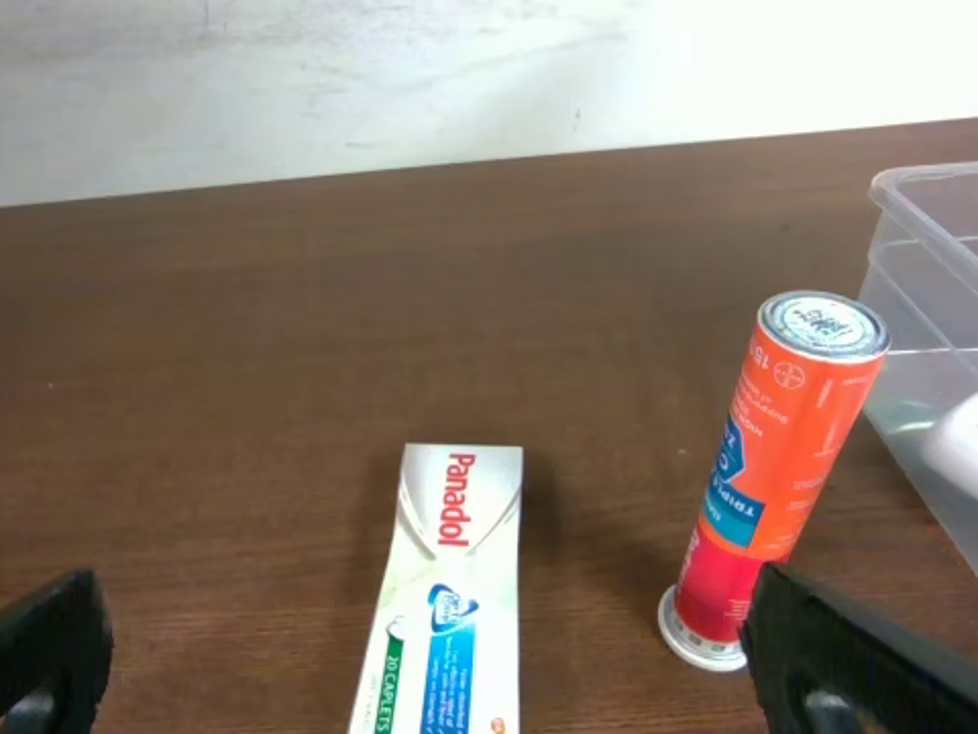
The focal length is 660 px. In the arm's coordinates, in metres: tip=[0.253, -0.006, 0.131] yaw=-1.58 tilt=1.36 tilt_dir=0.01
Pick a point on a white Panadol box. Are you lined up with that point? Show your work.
White Panadol box: at (439, 679)
Going straight down, the gripper lands: below the image
Error right in the image ~ -0.007 m
Error up in the image ~ 0.046 m
Image right, in the arm's axes = (cos(yaw), sin(yaw)) = (cos(-1.58), sin(-1.58)) = (-0.009, -1.000)
Image up, in the arm's axes = (-sin(yaw), cos(yaw)) = (1.000, -0.009)
Move = error right * image right + error up * image up = -0.007 * (-0.009, -1.000) + 0.046 * (1.000, -0.009) = (0.046, 0.007) m
Target = tip + move = (0.253, -0.006) + (0.046, 0.007) = (0.299, 0.001) m
Length of the move = sqrt(0.046**2 + 0.007**2) = 0.047 m
Lined up (within 0.02 m)? 0.047 >= 0.02, so no
